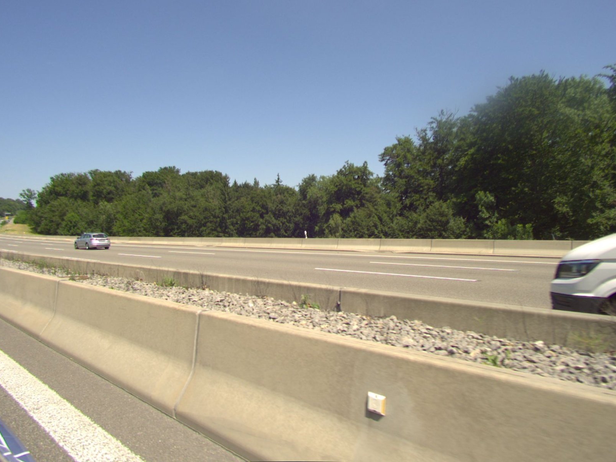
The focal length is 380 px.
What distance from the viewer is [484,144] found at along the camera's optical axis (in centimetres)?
5064

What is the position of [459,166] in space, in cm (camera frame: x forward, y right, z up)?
(5287, 2047, 854)

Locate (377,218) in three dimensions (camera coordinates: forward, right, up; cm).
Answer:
(6421, 1150, 209)

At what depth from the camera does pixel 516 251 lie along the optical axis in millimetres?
20648

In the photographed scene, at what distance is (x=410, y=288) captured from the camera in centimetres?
955

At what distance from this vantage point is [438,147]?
65145 millimetres

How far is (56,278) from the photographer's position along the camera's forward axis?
797cm

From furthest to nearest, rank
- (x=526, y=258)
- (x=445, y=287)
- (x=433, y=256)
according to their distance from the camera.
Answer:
(x=433, y=256)
(x=526, y=258)
(x=445, y=287)

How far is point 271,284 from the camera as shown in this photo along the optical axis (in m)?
10.5

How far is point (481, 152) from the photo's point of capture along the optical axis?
166 ft

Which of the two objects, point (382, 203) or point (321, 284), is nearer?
point (321, 284)

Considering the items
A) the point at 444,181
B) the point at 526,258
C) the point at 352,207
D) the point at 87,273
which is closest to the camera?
the point at 87,273

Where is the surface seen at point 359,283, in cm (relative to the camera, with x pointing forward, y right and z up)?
(1060, 140, -140)

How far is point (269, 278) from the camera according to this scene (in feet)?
39.4

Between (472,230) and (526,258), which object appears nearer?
(526,258)

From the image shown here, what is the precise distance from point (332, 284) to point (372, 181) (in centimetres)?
5803

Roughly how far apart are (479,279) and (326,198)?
206 ft

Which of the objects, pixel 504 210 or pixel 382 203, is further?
pixel 382 203

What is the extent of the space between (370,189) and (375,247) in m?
42.0

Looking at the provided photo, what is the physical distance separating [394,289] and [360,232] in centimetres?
5423

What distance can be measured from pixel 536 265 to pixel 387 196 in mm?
51480

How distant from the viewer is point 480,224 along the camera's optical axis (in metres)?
48.1

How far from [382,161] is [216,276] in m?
70.2
